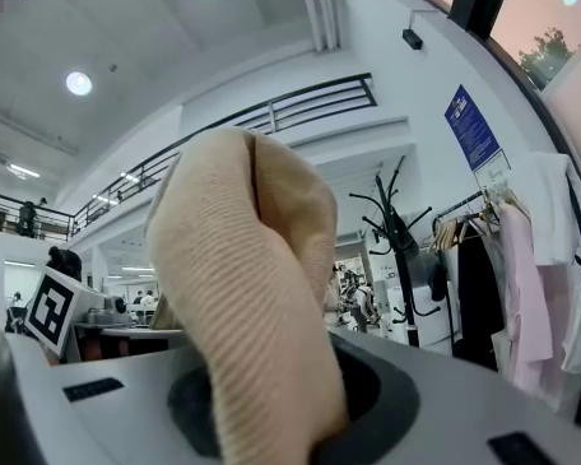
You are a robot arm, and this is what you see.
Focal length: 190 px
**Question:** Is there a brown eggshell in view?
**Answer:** no

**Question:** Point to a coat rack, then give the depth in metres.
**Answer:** (399,251), 0.82 metres

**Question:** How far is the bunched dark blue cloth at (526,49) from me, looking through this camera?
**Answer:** I don't see the bunched dark blue cloth anywhere in the frame.

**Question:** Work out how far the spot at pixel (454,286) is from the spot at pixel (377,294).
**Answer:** 0.93 metres

